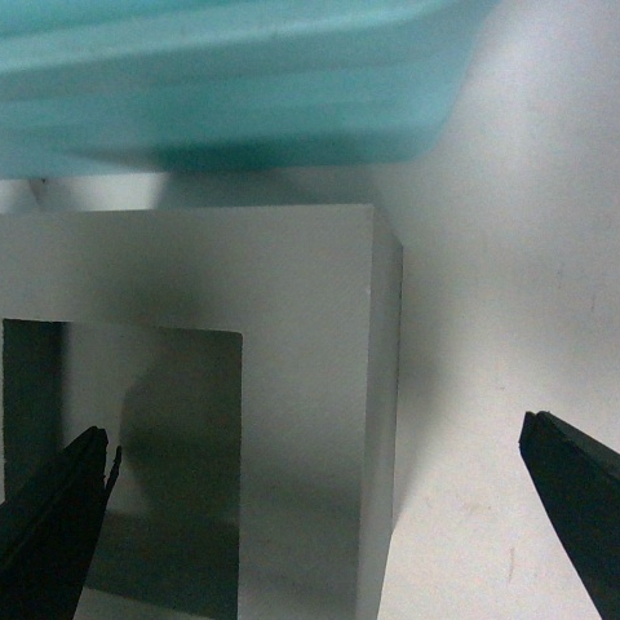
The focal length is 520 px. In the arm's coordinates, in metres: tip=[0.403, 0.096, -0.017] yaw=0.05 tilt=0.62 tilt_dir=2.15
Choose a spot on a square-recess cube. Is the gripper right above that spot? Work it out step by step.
Square-recess cube: at (291, 311)
Spot straight below the gripper: (293, 431)
Error right in the image ≈ 0.004 m
Error up in the image ≈ 0.023 m
Image right, in the arm's axes = (cos(yaw), sin(yaw)) = (cos(0.05), sin(0.05)) = (0.999, 0.050)
Image up, in the arm's axes = (-sin(yaw), cos(yaw)) = (-0.050, 0.999)
Move = error right · image right + error up · image up = 0.004 · (0.999, 0.050) + 0.023 · (-0.050, 0.999) = (0.003, 0.023) m
Target = tip + move = (0.403, 0.096) + (0.003, 0.023) = (0.406, 0.119) m
Length of the move = √(0.003² + 0.023²) = 0.023 m
Lined up (within 0.02 m)? 0.023 ≥ 0.02, so no
